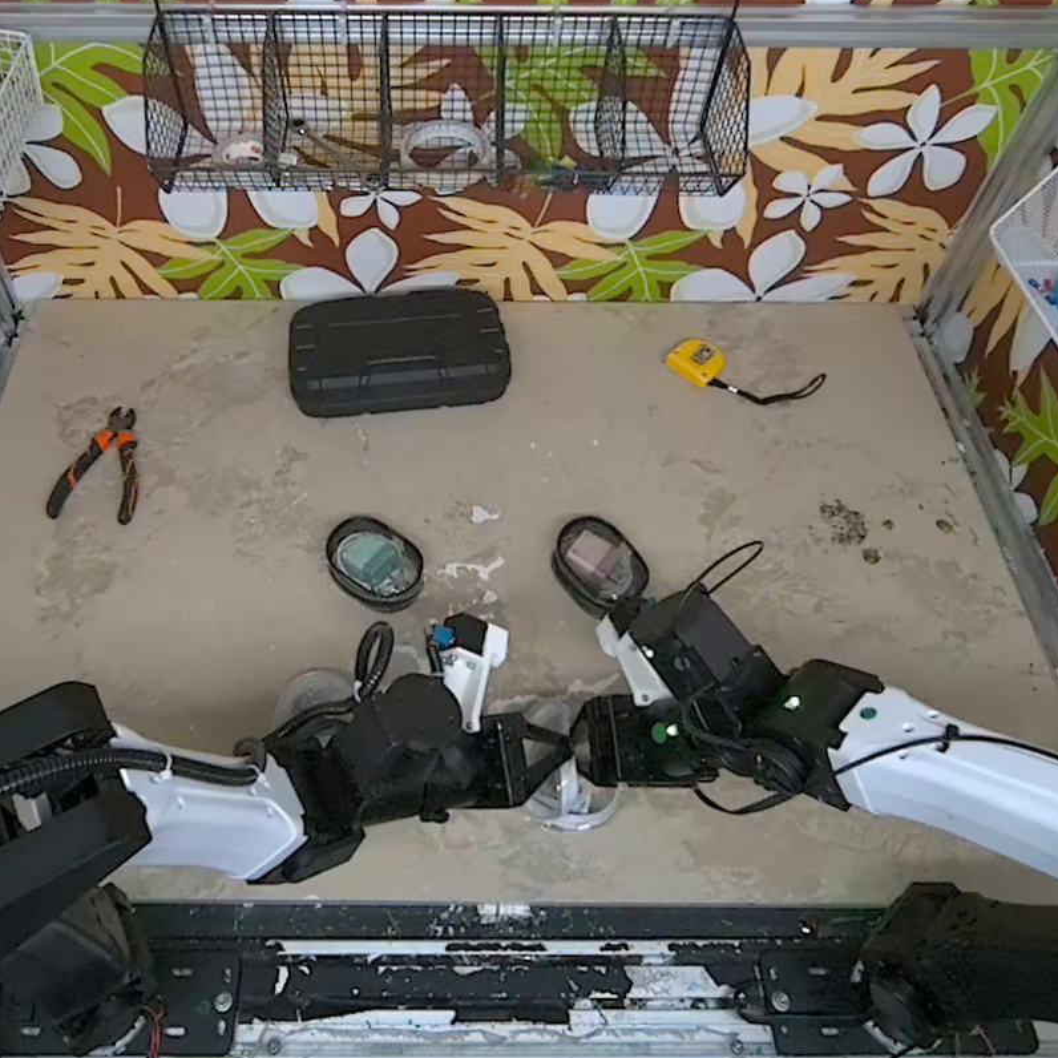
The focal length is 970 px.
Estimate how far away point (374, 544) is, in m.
0.98
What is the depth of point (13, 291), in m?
1.25
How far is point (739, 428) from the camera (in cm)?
111.7
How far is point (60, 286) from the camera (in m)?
1.25
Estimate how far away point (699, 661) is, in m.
0.67
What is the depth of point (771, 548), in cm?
102.0
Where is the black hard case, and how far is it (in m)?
(404, 348), 1.120 m
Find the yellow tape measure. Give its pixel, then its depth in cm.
(701, 362), 115.9 cm
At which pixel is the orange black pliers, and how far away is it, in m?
(121, 433), 1.094 m
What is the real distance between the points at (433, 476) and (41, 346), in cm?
52.2
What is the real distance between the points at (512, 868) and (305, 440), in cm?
50.1
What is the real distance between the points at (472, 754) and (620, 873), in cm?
20.8
